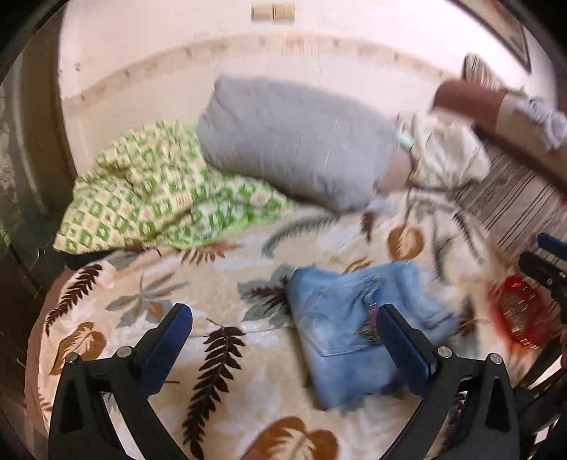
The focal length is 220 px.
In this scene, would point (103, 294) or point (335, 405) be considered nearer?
point (335, 405)

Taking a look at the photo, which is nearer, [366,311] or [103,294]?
[366,311]

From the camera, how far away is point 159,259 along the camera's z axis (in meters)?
0.417

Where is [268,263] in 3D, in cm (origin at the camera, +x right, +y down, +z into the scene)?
(-2.8, 4.0, 42.5)

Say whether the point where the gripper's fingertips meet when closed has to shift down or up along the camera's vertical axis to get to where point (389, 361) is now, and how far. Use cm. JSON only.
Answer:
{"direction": "down", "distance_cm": 9.8}

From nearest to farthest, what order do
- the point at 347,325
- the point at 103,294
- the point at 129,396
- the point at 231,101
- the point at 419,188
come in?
1. the point at 129,396
2. the point at 347,325
3. the point at 103,294
4. the point at 231,101
5. the point at 419,188

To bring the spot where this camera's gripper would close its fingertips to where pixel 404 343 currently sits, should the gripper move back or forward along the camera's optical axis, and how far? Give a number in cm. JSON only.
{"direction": "back", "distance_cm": 5.4}

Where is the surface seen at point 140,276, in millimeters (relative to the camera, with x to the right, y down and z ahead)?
(-296, 69, 381)

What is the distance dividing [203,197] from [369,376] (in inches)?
18.76

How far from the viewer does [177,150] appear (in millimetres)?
501

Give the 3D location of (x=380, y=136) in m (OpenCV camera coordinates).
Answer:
(0.299, -0.326, 0.556)

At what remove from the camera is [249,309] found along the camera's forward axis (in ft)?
1.118

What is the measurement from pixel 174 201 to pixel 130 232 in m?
0.133

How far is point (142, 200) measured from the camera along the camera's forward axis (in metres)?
0.443

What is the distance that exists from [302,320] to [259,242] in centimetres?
23.8

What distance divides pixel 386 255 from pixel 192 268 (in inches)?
16.16

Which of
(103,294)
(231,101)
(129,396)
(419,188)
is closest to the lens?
(129,396)

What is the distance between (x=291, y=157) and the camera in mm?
509

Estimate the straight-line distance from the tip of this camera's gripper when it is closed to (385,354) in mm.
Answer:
169

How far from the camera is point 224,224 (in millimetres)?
503

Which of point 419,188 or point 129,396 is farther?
point 419,188

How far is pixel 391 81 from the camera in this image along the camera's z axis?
2.218 feet

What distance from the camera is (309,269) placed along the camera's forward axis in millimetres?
344

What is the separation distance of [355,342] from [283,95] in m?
0.633

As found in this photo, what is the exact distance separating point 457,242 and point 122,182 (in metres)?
0.922

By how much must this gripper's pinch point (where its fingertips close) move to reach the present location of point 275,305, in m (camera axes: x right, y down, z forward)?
(-0.010, 0.068, 0.217)

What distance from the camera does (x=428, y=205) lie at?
23.31 inches
